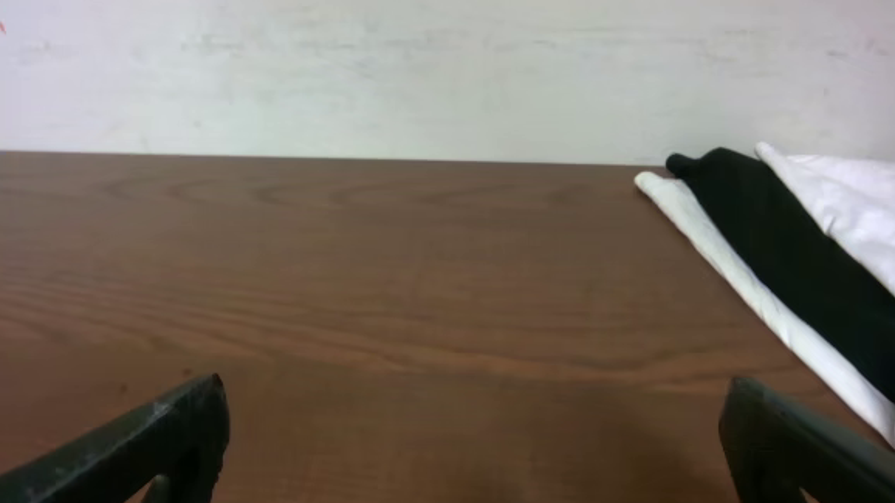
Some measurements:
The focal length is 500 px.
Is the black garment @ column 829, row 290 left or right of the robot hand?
right

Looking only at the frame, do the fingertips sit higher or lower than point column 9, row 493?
higher

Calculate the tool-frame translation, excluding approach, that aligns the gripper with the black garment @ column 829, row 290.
right 25.4 cm; down 11.4 cm

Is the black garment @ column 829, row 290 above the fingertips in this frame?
yes

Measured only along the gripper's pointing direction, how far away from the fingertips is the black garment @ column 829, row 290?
23.7 cm

